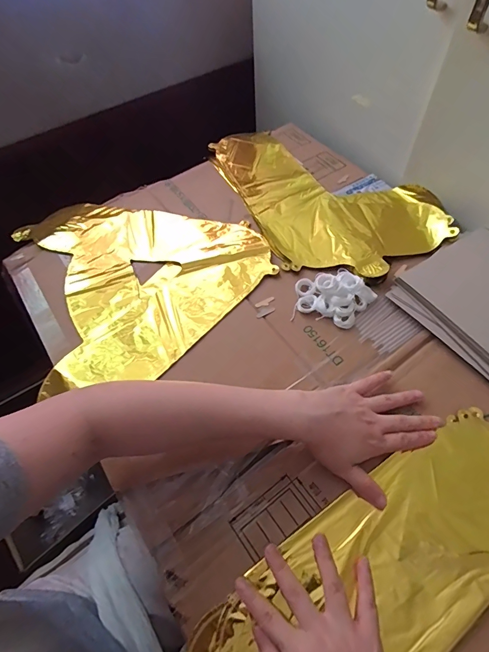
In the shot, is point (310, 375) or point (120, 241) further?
point (120, 241)

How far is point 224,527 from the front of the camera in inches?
14.31

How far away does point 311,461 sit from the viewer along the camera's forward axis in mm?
388

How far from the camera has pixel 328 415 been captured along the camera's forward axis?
35.5 cm

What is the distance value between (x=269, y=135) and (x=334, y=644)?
0.752m

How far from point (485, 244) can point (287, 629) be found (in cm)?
51.9

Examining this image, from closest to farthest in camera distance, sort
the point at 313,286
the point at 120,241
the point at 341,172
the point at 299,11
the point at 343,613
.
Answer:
the point at 343,613 → the point at 313,286 → the point at 120,241 → the point at 341,172 → the point at 299,11

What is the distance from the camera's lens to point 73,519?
2.816 feet

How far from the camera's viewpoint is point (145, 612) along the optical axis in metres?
0.445

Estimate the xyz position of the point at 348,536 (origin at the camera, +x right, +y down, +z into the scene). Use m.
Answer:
(0.099, 0.200, 0.350)

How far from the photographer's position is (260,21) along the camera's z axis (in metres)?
0.789

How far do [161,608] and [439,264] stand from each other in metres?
0.569

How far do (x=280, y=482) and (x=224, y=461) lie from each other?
6.2cm

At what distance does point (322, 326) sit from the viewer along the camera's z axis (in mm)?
470

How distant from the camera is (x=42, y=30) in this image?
0.658 m

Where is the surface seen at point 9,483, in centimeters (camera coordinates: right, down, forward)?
(-16.1, 10.8, 25.3)

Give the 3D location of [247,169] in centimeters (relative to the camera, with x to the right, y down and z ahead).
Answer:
(0.6, -28.0, 66.1)

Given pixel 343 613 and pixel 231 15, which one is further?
pixel 231 15

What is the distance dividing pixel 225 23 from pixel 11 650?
1.400 m

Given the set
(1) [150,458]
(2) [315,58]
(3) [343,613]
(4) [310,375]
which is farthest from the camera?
(2) [315,58]

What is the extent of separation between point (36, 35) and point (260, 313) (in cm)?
64.4

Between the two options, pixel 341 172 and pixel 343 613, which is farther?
pixel 341 172

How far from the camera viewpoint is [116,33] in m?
0.859
